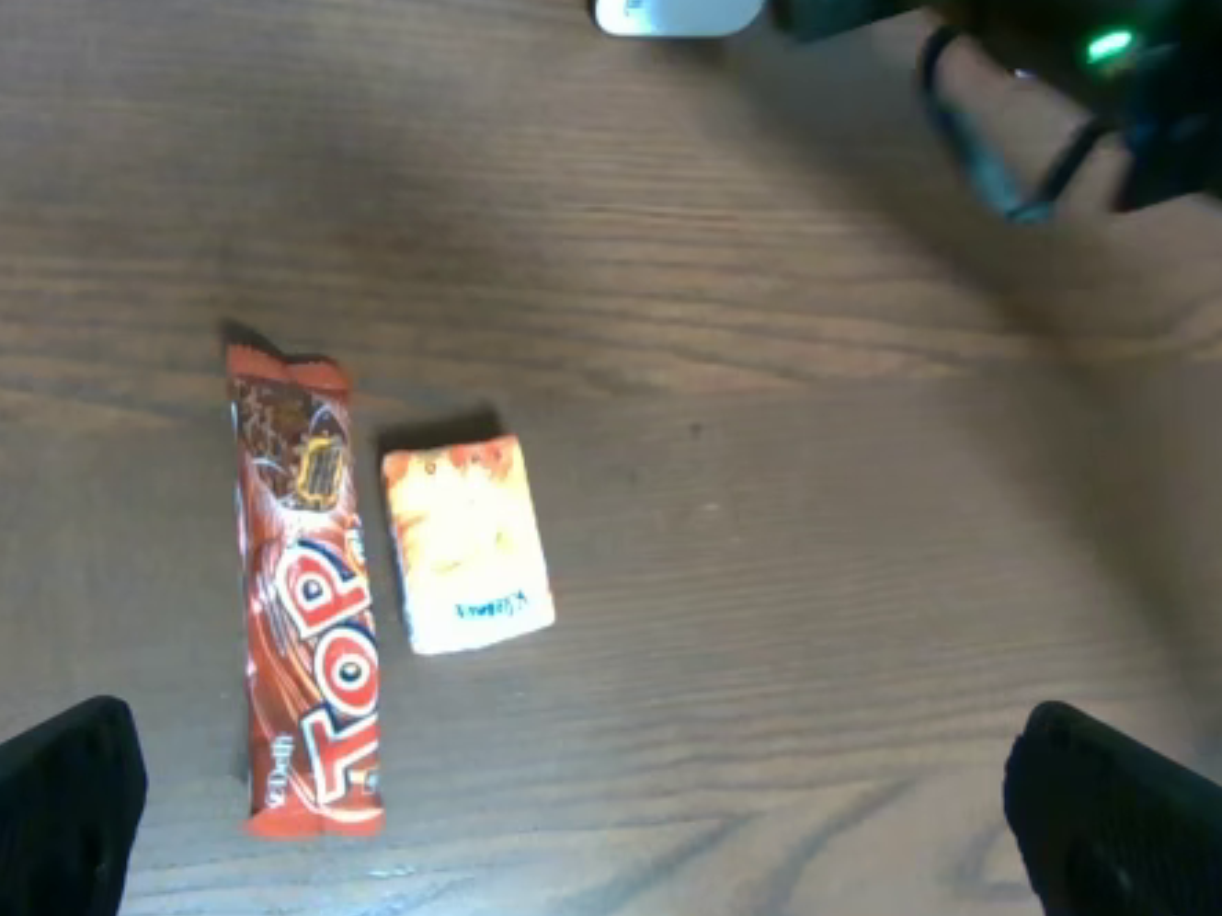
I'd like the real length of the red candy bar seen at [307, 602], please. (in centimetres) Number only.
17.3
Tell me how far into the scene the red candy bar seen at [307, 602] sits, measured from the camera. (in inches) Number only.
12.6
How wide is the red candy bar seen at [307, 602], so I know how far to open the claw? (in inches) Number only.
1.7
